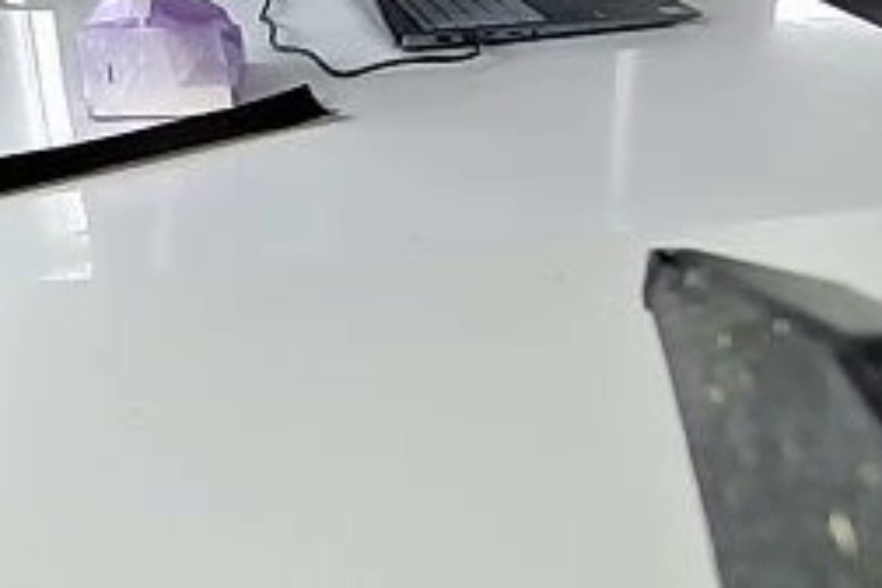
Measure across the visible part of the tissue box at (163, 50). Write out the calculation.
True size: about 10.2 cm
Edges: (83, 61), (243, 40)
Apparent size = sqrt((243 - 83)^2 + (61 - 40)^2) = 161 px
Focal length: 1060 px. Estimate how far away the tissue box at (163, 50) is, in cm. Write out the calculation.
Distance from the camera = focal length * true size / apparent size = 1060 * 10.2 / 161 = 67.2 cm
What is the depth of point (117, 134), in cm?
63.6
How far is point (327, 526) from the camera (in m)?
0.33
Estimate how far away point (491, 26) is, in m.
0.80
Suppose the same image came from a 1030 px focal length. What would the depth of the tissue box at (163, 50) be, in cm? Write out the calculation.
Distance from the camera = focal length * true size / apparent size = 1030 * 10.2 / 161 = 65.3 cm
